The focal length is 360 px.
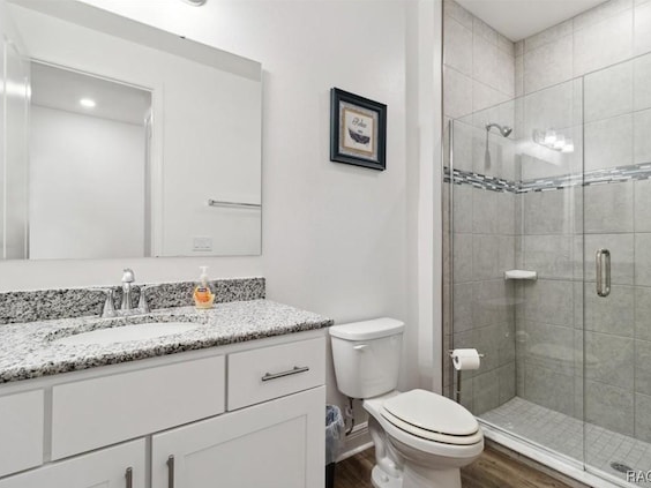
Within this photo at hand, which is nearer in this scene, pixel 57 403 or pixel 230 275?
pixel 57 403

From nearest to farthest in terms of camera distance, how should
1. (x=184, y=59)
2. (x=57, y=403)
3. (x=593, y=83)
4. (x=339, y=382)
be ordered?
(x=57, y=403), (x=184, y=59), (x=339, y=382), (x=593, y=83)

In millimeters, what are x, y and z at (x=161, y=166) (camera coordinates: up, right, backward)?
(295, -625, -1412)

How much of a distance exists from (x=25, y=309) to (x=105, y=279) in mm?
227

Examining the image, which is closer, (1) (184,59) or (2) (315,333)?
(2) (315,333)

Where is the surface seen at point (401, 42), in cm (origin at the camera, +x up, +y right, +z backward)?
(120, 45, -212)

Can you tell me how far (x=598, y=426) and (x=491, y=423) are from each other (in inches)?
24.3

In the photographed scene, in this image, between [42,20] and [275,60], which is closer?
[42,20]

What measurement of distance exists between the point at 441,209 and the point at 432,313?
62 cm

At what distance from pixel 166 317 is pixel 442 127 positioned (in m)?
1.82

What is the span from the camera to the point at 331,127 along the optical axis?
181 cm

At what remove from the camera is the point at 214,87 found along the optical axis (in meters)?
1.52

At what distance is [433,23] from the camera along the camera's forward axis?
2108 millimetres

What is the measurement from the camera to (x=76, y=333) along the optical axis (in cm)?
110

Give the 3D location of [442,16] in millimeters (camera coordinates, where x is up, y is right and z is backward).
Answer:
(1407, 729, -2203)

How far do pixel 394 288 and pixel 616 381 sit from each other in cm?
139

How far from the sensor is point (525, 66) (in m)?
2.62

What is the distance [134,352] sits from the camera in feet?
2.78

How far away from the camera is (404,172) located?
7.05 ft

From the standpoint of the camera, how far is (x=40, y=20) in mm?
1227

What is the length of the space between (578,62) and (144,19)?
8.50 ft

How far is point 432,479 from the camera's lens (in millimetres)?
1394

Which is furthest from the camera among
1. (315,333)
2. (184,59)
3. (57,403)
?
(184,59)
